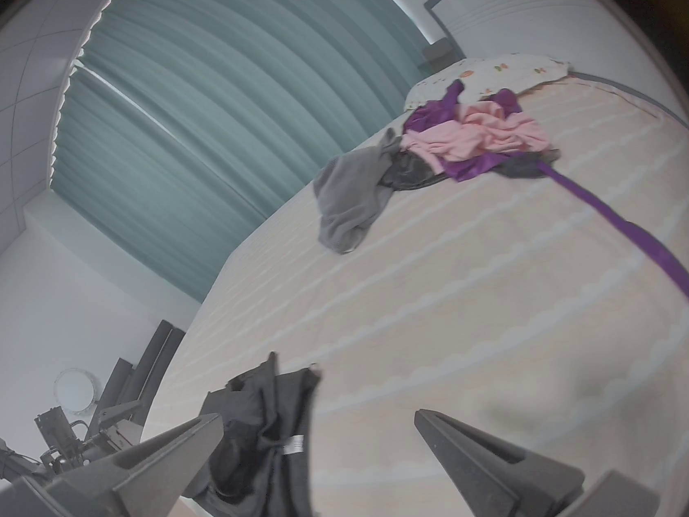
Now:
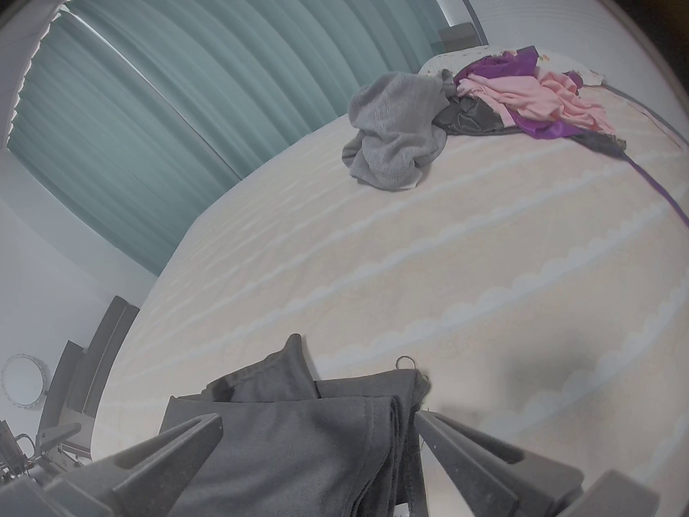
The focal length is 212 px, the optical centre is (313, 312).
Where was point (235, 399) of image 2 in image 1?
[243, 389]
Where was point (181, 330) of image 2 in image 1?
[217, 350]
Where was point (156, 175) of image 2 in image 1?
[192, 216]
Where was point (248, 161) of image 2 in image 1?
[269, 200]
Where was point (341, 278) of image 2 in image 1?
[300, 319]
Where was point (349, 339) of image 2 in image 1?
[295, 354]
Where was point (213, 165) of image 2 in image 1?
[240, 205]
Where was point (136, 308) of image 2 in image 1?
[182, 332]
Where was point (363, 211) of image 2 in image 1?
[321, 270]
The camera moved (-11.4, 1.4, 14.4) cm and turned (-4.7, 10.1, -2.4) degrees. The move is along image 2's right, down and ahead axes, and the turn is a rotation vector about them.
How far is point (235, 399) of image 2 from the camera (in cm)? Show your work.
Same point in image 1: (243, 389)
Lens distortion: too large to triangulate
Depth by eye ≈ 18.8 cm
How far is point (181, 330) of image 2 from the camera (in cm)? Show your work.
Same point in image 1: (217, 350)
Lens distortion: too large to triangulate
Depth by eye ≈ 37.4 cm
